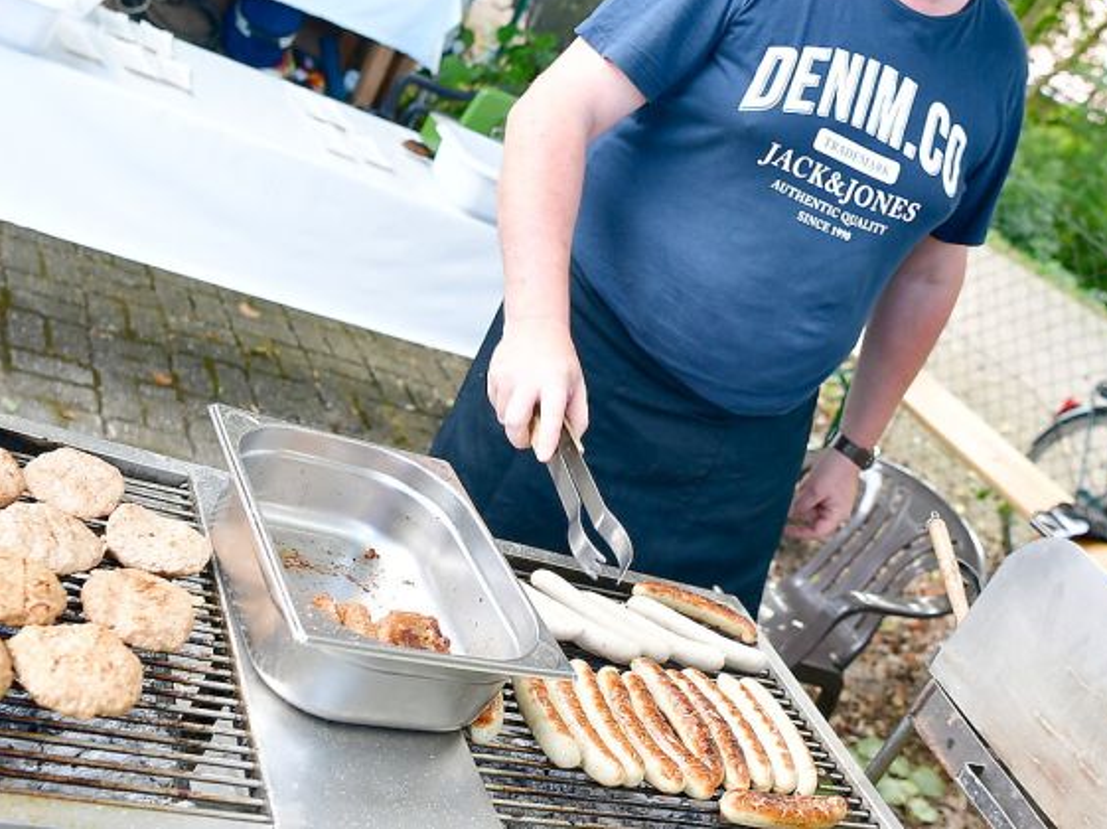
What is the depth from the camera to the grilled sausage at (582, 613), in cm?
211.5
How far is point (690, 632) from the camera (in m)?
2.281
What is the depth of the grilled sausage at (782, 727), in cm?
210.0
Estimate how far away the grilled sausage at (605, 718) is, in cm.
187.9
